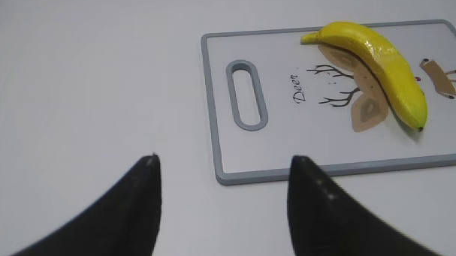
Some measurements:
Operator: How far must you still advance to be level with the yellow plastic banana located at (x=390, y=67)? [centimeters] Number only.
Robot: 31.6
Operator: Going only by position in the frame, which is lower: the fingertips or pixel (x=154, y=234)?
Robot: pixel (x=154, y=234)
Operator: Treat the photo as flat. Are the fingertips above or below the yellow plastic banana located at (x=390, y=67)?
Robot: below
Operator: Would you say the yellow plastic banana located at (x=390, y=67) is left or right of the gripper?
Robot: right
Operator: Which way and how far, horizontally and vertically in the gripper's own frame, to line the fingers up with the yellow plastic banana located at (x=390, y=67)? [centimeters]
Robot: 19.9 to the right, then 5.9 down
